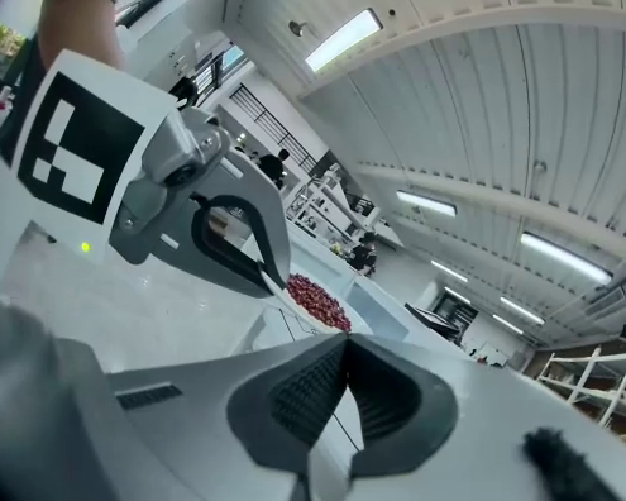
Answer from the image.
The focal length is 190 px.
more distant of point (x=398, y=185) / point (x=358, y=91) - Point (x=398, y=185)
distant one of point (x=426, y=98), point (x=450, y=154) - Point (x=450, y=154)
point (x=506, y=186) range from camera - 1.48 meters
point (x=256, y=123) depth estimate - 5.44 meters
